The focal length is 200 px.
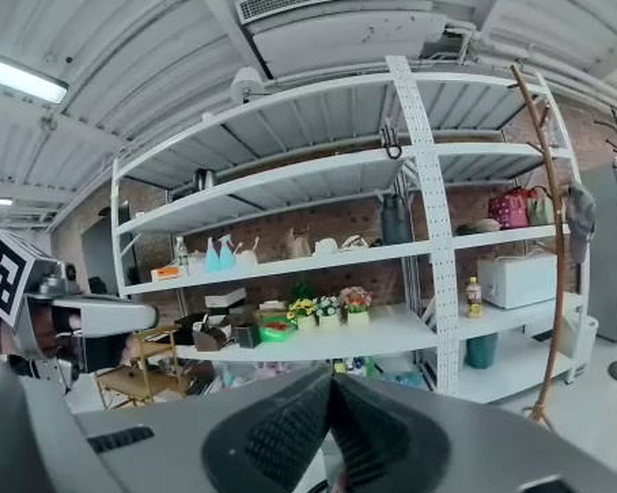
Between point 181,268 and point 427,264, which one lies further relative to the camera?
point 427,264

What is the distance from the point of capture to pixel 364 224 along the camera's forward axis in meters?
1.466

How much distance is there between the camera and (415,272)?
129.0 centimetres

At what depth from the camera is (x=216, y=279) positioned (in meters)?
0.991

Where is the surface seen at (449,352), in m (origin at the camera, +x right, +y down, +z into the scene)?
(0.632, 0.474, 0.723)

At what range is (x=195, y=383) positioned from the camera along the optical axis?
1.217 metres

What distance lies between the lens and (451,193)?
130.2cm

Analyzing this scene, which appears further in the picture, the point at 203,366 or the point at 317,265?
the point at 203,366

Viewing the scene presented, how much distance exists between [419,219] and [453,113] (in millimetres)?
780

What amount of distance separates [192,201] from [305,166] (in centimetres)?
62.0

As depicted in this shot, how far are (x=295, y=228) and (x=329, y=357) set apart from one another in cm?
98.9

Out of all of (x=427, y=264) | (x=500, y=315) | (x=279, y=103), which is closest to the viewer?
(x=500, y=315)

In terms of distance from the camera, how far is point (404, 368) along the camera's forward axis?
1143mm

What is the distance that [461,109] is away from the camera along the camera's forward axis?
39.46 inches

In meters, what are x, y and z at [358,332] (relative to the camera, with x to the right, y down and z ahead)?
(0.255, 0.449, 0.995)

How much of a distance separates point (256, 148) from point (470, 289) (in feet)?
5.309

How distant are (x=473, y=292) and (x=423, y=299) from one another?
55.1 cm

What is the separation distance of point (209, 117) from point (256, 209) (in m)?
0.667

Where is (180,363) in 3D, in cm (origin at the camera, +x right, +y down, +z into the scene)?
(-97.2, 82.1, 126.9)

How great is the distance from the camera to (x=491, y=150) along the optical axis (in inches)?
27.55

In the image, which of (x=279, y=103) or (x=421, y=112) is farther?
(x=279, y=103)

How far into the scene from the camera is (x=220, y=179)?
1736mm

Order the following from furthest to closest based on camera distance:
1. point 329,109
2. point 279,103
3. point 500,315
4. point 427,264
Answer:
point 427,264, point 329,109, point 279,103, point 500,315
